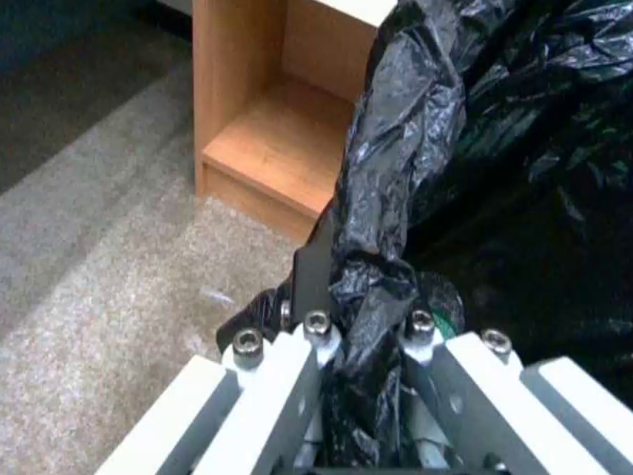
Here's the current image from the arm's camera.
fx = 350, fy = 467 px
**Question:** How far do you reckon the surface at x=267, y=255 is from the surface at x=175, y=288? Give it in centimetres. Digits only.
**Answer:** 13.8

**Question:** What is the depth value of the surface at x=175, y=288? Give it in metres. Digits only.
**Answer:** 0.471

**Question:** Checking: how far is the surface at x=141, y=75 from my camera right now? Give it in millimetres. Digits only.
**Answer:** 755

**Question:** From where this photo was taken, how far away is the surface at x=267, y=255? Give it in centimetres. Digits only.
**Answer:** 53.7

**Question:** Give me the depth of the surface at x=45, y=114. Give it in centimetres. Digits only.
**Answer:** 61.5

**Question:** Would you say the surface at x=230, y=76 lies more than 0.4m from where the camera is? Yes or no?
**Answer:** Yes

